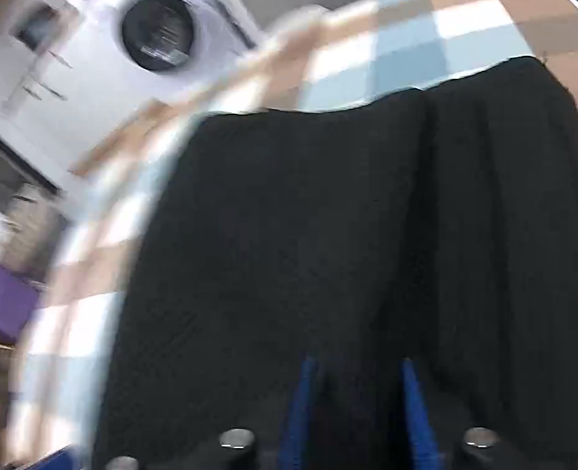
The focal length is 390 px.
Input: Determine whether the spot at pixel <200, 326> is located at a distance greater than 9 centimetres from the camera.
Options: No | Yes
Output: Yes
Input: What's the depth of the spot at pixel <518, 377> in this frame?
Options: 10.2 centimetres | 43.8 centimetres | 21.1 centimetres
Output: 10.2 centimetres
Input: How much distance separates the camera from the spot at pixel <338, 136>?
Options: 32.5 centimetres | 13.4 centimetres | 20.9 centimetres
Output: 20.9 centimetres
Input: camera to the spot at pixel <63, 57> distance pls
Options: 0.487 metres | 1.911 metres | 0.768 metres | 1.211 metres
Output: 1.911 metres
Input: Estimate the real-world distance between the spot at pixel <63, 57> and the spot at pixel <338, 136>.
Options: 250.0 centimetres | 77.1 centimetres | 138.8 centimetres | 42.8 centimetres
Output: 250.0 centimetres
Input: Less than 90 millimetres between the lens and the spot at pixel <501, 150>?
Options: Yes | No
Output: No
